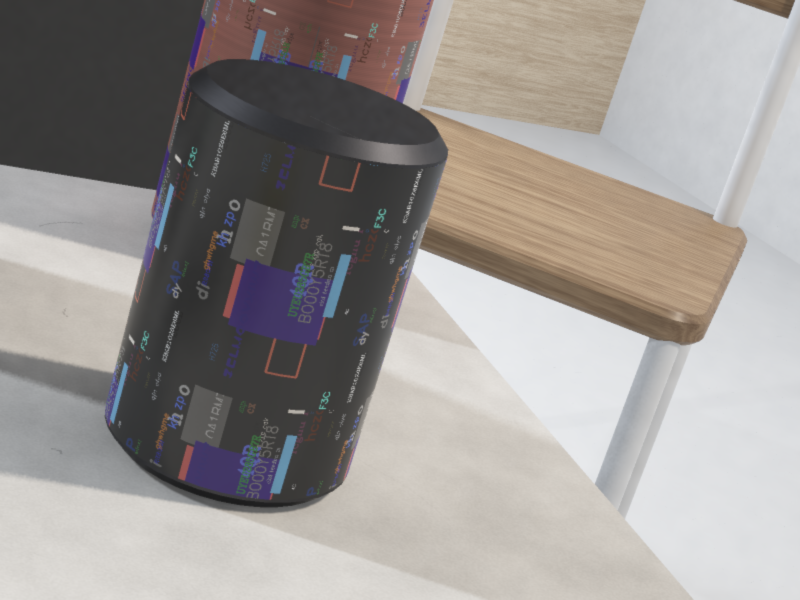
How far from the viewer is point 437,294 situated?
2712 mm

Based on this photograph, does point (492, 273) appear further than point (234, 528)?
Yes

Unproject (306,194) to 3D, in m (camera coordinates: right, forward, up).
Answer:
(-0.024, 0.415, 0.027)

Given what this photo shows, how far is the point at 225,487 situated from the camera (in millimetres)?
444

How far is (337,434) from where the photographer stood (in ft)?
1.49

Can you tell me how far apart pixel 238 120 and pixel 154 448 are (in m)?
0.10

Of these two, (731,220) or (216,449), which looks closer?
(216,449)

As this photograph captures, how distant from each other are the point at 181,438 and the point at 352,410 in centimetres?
4.9

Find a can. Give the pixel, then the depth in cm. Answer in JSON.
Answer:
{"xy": [271, 281], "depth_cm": 42.3}

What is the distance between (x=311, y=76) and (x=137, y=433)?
4.47 inches

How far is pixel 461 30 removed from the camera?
3.97 m

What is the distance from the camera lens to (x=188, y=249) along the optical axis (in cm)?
43.0

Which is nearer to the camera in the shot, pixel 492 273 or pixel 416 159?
pixel 416 159

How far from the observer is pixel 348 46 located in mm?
583

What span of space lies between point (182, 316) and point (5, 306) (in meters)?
0.12

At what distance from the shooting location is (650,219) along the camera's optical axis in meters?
1.69

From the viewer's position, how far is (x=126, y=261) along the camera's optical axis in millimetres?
599

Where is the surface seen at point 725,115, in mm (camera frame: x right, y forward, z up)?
(780, 3876, 442)
